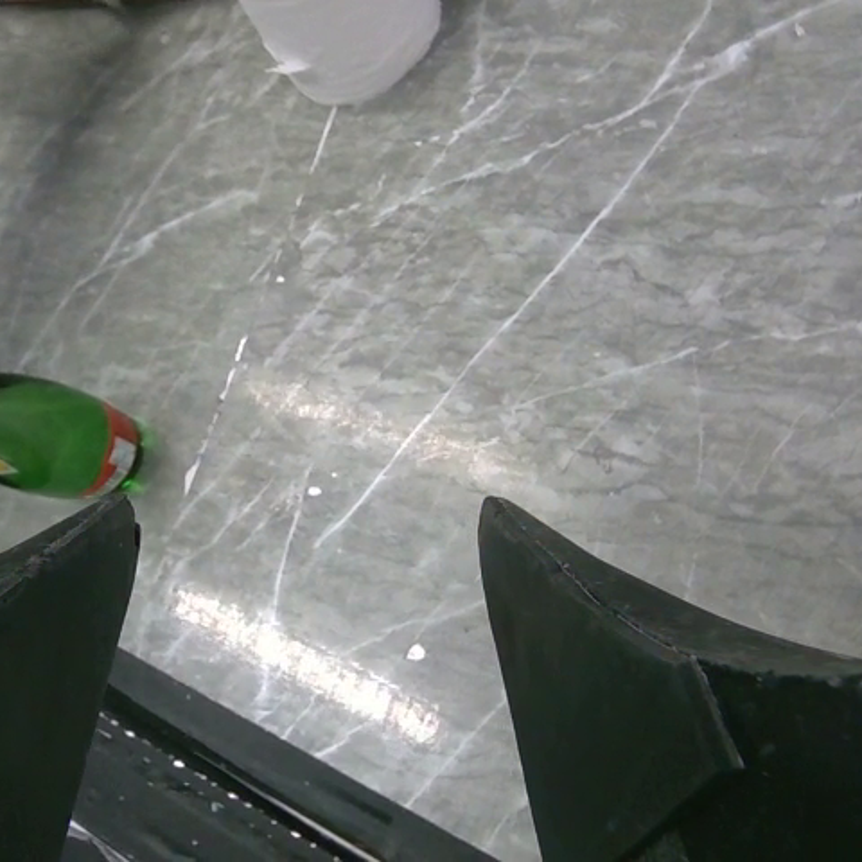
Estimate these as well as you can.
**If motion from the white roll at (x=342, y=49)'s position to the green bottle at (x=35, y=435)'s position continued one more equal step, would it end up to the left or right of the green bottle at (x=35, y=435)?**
left

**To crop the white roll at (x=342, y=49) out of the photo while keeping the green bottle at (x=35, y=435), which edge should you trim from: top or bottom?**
top

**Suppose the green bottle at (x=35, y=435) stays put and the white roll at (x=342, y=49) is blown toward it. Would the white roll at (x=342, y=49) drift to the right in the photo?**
no

